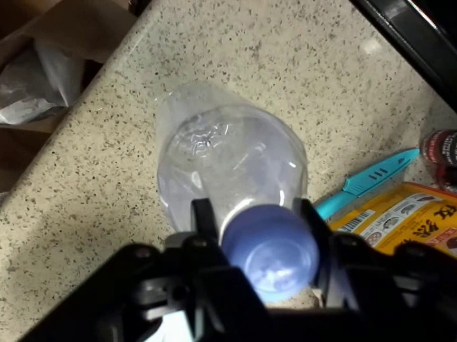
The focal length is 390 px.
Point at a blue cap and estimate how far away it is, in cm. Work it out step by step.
Pixel: (274, 259)
Endpoints: (242, 212), (306, 287)
Span in pixels = √((306 − 242)² + (287 − 212)²) = 99 px
Real span ≈ 3.5 cm
Distance from the camera = focal length × real span / span in pixels = 390 × 3.5 / 99 = 13.8 cm
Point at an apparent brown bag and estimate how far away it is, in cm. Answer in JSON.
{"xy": [92, 31], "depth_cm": 74.6}
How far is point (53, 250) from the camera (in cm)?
40.3
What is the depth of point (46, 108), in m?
0.714
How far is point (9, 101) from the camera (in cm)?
72.2
